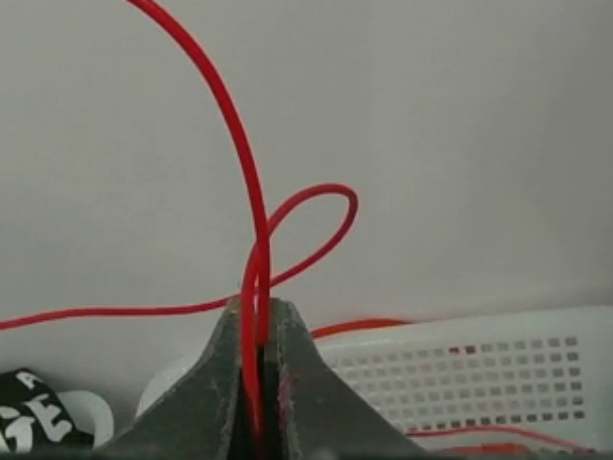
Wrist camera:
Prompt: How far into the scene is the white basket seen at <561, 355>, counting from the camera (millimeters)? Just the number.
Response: 484

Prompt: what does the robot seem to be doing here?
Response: handling a red cable or cord

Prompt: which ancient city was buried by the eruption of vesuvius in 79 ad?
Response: pompeii

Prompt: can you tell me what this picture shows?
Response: a dark gripper is at a looping red cord in front of a plain pale surface, with a white holey basket at the lower right and a black item with white lettering at the lower left.

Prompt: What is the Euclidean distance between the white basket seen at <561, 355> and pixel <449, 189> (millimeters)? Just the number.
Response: 148

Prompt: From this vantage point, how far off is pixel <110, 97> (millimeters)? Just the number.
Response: 361

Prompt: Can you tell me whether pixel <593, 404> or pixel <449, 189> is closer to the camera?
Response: pixel <449, 189>

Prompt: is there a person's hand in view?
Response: no, there's no hand in view.

